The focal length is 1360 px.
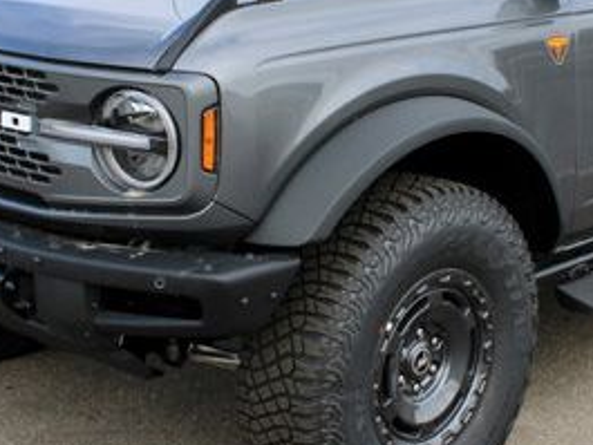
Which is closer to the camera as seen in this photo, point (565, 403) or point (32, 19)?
point (32, 19)

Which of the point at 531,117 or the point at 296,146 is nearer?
the point at 296,146

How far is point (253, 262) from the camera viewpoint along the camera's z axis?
3047mm

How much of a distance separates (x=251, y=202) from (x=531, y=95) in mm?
1019

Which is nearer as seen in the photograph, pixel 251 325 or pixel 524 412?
pixel 251 325

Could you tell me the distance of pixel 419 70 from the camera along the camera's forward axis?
11.0ft

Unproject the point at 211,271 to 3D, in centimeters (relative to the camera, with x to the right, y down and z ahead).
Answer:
(-19, 11, 300)

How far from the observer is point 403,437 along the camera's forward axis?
352cm

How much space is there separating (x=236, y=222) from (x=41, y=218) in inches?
19.7

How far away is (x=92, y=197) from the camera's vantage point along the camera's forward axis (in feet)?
10.2

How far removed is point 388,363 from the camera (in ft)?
11.2

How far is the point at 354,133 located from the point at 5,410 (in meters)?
1.66

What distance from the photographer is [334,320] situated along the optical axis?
318 centimetres

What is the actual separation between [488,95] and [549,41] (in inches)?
13.1

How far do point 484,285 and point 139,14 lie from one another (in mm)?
1139

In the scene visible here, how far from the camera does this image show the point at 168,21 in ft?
10.2

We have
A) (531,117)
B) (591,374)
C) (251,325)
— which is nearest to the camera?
(251,325)

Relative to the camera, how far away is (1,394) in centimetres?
439

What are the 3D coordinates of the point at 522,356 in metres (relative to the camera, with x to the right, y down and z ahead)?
(0.61, 0.36, 3.69)

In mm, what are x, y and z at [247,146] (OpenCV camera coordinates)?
(-108, -169, 3017)

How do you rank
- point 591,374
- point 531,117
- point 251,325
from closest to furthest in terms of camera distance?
point 251,325
point 531,117
point 591,374

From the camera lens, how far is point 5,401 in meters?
4.34

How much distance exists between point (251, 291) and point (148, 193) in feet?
1.05
